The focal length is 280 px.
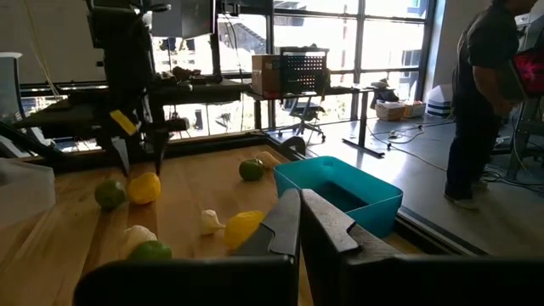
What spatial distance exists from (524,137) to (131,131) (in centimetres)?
344.9

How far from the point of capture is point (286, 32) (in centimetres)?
364.0

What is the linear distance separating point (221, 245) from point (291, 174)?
0.178 metres

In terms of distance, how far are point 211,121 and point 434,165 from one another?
8.326ft

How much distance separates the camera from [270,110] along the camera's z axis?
350.8 cm

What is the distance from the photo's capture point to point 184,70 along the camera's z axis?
4.047 ft

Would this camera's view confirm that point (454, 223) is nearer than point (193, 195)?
No

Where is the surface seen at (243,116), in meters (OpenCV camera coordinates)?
(-0.413, -0.461, 3.396)

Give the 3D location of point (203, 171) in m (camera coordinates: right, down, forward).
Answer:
(-0.170, 0.041, 0.639)

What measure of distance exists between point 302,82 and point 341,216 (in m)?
2.554

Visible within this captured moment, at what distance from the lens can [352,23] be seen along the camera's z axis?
3.955m

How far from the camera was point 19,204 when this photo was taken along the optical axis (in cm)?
43.6

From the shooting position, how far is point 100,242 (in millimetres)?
387

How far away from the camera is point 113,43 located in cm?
37.1

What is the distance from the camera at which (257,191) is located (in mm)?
535

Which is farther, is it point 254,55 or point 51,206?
point 254,55

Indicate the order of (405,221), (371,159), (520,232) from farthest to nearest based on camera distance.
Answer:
(371,159) → (520,232) → (405,221)

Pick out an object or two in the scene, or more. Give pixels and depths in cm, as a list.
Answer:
- blue bin (348,197): 48.3 cm
